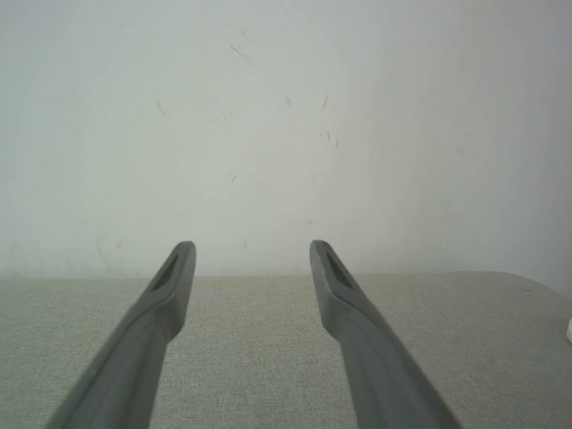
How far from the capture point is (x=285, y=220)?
1.834 ft

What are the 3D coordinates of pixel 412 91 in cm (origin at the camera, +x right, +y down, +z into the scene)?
(22.0, -21.6, 51.7)

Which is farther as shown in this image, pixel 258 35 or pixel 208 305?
pixel 258 35

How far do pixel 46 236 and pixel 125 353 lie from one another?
557 millimetres

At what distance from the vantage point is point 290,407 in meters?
0.239

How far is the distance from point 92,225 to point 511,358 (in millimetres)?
609

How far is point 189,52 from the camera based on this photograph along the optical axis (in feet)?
1.340

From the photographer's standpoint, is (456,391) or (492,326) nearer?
(456,391)

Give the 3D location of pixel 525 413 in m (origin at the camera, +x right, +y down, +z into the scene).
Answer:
(0.208, 0.173, 0.258)

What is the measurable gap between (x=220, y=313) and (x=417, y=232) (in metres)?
0.479

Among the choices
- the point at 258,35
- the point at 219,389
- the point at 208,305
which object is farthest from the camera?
the point at 258,35

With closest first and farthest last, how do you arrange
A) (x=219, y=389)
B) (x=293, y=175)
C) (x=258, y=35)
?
(x=219, y=389), (x=258, y=35), (x=293, y=175)

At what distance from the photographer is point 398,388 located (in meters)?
0.057

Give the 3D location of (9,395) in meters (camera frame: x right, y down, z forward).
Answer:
(-0.219, 0.145, 0.208)

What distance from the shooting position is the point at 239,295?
381 millimetres

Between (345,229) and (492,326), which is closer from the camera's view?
(492,326)

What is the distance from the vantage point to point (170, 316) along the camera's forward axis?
77mm

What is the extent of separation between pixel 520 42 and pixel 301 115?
431 millimetres

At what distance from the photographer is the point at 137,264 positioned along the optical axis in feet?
1.722

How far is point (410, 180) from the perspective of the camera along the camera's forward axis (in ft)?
1.939

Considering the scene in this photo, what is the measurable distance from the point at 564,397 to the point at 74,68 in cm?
68.7

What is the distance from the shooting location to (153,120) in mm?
432

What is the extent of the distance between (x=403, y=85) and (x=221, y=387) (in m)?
0.523
